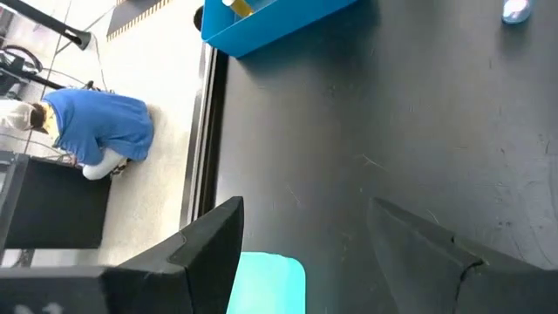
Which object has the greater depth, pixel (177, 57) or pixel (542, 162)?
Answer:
pixel (177, 57)
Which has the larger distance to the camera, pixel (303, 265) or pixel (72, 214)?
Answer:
pixel (72, 214)
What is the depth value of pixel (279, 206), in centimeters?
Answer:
36.2
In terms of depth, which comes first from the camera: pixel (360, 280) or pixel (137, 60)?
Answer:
pixel (360, 280)
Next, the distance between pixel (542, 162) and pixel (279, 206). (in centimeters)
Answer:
26.1
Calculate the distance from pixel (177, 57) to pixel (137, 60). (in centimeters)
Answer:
63.8
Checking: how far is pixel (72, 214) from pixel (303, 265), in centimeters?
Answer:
232.4
